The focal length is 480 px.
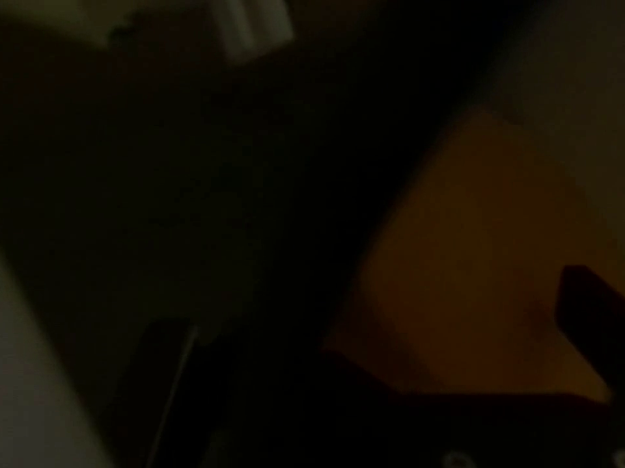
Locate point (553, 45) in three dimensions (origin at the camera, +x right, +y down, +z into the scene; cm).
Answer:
(8.7, -6.8, 16.7)

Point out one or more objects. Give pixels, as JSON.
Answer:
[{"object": "orange sponge", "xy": [482, 260]}]

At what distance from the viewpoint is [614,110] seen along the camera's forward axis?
0.518ft

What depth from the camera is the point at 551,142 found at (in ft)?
0.587

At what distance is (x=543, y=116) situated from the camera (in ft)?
0.587

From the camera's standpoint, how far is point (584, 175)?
0.568 feet

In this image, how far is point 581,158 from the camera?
172mm

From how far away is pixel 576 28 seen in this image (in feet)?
0.521

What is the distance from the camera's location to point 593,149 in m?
0.168

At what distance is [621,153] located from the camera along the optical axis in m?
0.161

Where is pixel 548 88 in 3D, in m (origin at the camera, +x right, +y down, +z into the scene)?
(0.089, -0.055, 0.174)
